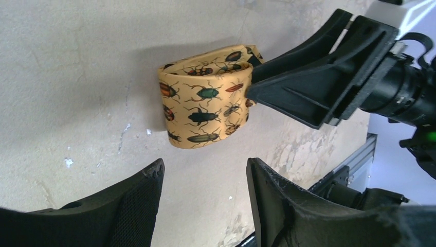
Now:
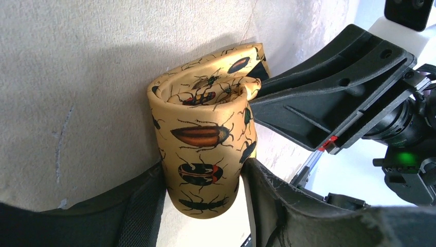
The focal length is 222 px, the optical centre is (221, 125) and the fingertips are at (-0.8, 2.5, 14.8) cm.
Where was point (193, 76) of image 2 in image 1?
[197, 61]
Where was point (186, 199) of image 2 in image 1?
[194, 135]
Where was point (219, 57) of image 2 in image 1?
[216, 50]
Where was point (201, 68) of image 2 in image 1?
[202, 56]
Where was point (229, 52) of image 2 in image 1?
[223, 48]
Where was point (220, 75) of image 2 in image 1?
[218, 62]
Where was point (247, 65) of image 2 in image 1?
[240, 57]
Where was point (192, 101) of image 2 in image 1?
[193, 73]
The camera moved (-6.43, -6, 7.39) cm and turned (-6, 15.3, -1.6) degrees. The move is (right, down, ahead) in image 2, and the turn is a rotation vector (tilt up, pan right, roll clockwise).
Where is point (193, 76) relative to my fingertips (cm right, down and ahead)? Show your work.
In image 1: (197, 61)
Lens distortion: small
Corrected for the turn = (197, 61) rotated by (6, -15.3, 1.6) degrees = (134, 28)
Disparity in x = 134 - 193 = -59 px
Pixels from centre = 134 - 221 = -87 px
Depth = (focal length × move right - pixels from centre × move ahead) / disparity = (222 × (-6.43) - (-87) × 7.39) / (-59) = (-1427.46 - (-642.93)) / (-59) = -784.53 / (-59) = 13.3 cm
Right of the camera = (x - centre x) × depth / focal length = (193 - 221) × 13.3 / 222 = -1.7 cm
Down from the camera = (y - centre y) × depth / focal length = (76 - 125) × 13.3 / 222 = -2.9 cm
Offset = (right, down, depth) - fingertips = (-1.7, -2.9, 13.3) - (-0.8, 2.5, 14.8) = (-0.9, -5.4, -1.5) cm
Between the fingers? no
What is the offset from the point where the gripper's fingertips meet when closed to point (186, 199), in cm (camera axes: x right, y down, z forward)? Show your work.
In image 1: (194, 135)
Lens distortion: small
Corrected for the turn = (194, 135) rotated by (6, -15.3, 1.6) degrees = (130, 110)
Disparity in y = 110 - 199 = -89 px
Pixels from centre = 110 - 125 = -15 px
Depth = (focal length × move down - pixels from centre × move ahead) / disparity = (222 × (-6) - (-15) × 7.39) / (-89) = (-1332 - (-110.85)) / (-89) = -1221.15 / (-89) = 13.7 cm
Right of the camera = (x - centre x) × depth / focal length = (186 - 221) × 13.7 / 222 = -2.2 cm
Down from the camera = (y - centre y) × depth / focal length = (199 - 125) × 13.7 / 222 = 4.6 cm
Offset = (right, down, depth) - fingertips = (-2.2, 4.6, 13.7) - (-0.8, 2.5, 14.8) = (-1.4, 2.1, -1.1) cm
Between the fingers? yes
